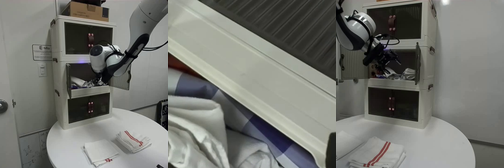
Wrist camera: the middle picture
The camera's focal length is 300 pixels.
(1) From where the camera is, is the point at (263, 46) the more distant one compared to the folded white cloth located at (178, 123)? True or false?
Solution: true
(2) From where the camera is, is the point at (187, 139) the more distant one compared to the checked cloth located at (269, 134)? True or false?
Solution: false
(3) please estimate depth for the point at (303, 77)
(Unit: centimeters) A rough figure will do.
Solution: Close to 28 cm.
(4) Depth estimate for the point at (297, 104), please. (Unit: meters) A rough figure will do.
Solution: Roughly 0.26 m from the viewpoint.
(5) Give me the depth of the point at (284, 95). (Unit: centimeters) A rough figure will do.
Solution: Looks like 26 cm.
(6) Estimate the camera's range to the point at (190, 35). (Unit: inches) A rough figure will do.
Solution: Roughly 11 in from the viewpoint.
